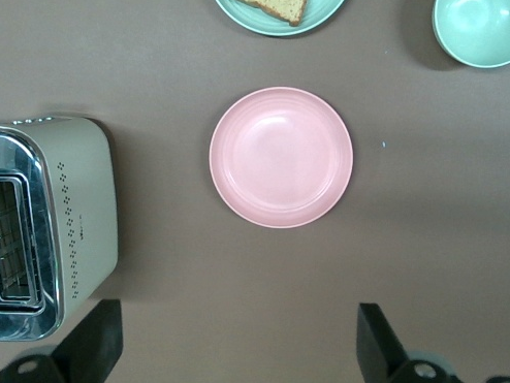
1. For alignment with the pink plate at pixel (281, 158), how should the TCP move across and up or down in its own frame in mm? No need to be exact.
32 mm to the right and 48 mm up in the gripper's frame.
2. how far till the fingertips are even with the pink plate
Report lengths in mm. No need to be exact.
Around 419 mm forward.
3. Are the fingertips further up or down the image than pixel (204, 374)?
In the image, the fingertips appear further up.
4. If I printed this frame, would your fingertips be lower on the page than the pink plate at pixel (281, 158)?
Yes.
